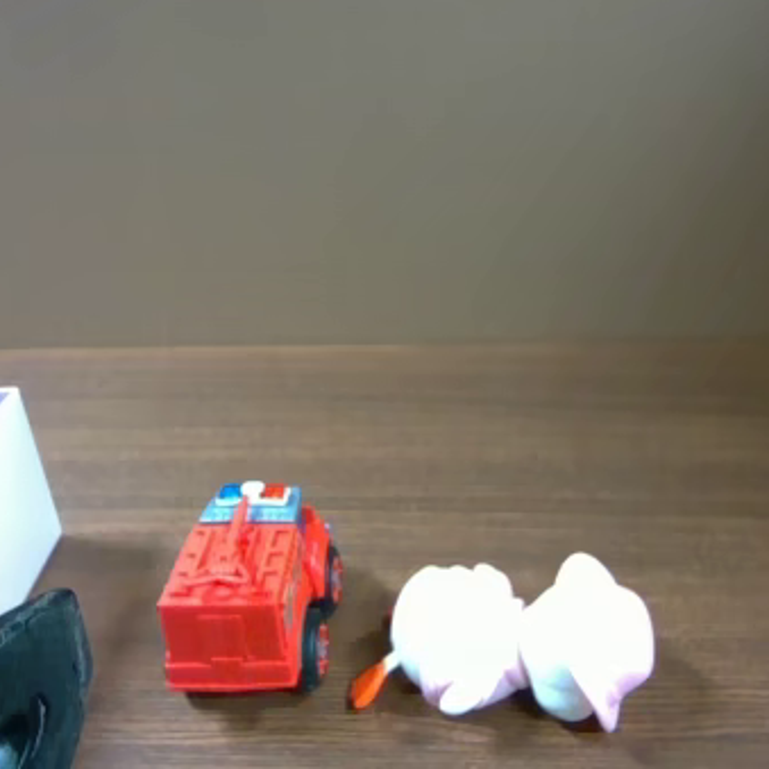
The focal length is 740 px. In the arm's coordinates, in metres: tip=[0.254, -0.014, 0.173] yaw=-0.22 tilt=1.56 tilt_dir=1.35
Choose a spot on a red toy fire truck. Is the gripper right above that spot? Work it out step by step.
Red toy fire truck: at (248, 595)
Going straight down, the gripper lands: below the picture
Offset right in the picture ≈ -0.079 m
Offset up in the picture ≈ 0.136 m
Picture right, in the arm's axes = (cos(yaw), sin(yaw)) = (cos(-0.22), sin(-0.22)) = (0.976, -0.218)
Picture up, in the arm's axes = (-sin(yaw), cos(yaw)) = (0.218, 0.976)
Move = offset right * picture right + offset up * picture up = -0.079 * (0.976, -0.218) + 0.136 * (0.218, 0.976) = (-0.047, 0.150) m
Target = tip + move = (0.254, -0.014) + (-0.047, 0.150) = (0.207, 0.136) m
Length of the move = sqrt((-0.047)^2 + 0.150^2) = 0.157 m
Lined up (within 0.02 m)? 0.157 >= 0.02, so no
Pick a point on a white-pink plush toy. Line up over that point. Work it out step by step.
White-pink plush toy: at (522, 638)
Going straight down, the gripper lands: below the picture
Offset right in the picture ≈ 0.025 m
Offset up in the picture ≈ 0.147 m
Picture right, in the arm's axes = (cos(yaw), sin(yaw)) = (cos(-0.22), sin(-0.22)) = (0.976, -0.218)
Picture up, in the arm's axes = (-sin(yaw), cos(yaw)) = (0.218, 0.976)
Move = offset right * picture right + offset up * picture up = 0.025 * (0.976, -0.218) + 0.147 * (0.218, 0.976) = (0.056, 0.138) m
Target = tip + move = (0.254, -0.014) + (0.056, 0.138) = (0.310, 0.124) m
Length of the move = sqrt(0.056^2 + 0.138^2) = 0.149 m
Lined up to begin with (within 0.02 m)? 0.149 >= 0.02, so no
